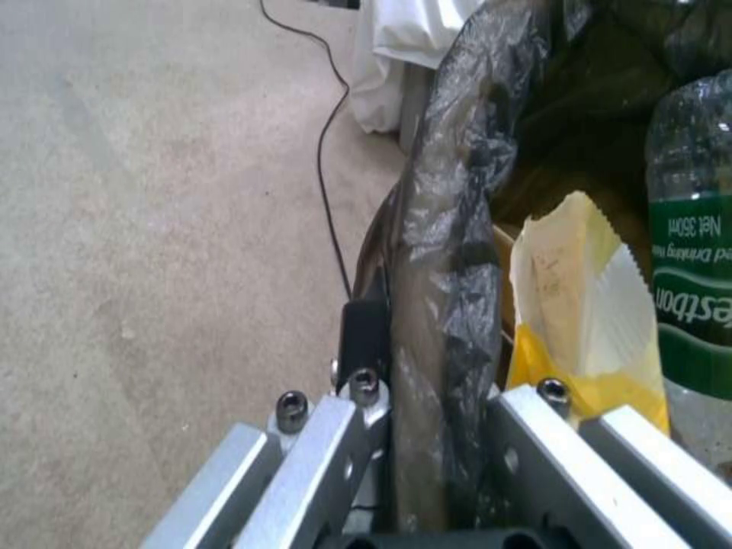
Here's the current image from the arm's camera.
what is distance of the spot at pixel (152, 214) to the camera 65.2 cm.
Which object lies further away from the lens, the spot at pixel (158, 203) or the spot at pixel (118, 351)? The spot at pixel (158, 203).
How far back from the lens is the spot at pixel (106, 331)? 52.0 cm.
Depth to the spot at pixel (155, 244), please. 61.6 cm.
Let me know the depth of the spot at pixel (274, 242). 66.2 cm.
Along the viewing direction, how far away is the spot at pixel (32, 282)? 54.1 cm.
